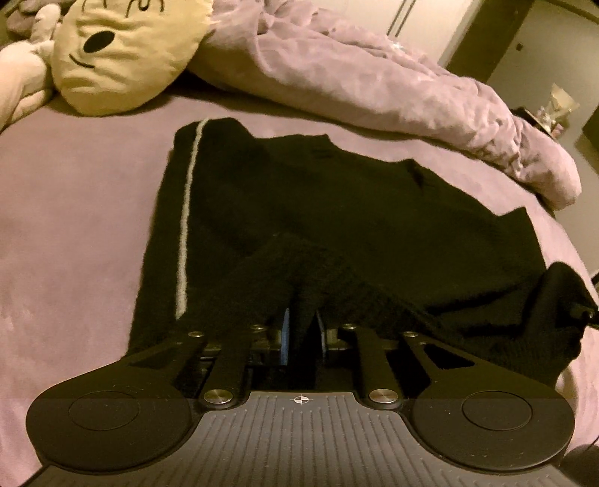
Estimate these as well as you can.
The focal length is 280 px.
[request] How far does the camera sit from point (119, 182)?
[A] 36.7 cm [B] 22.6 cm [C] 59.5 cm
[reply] [B]
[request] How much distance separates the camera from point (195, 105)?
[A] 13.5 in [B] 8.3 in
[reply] [A]
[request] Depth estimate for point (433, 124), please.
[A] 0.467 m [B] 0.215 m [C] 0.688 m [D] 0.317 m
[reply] [A]
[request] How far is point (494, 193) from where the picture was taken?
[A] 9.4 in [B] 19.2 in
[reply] [B]
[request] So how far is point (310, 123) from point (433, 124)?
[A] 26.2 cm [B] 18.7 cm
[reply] [A]
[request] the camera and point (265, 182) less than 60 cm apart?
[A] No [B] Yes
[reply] [B]
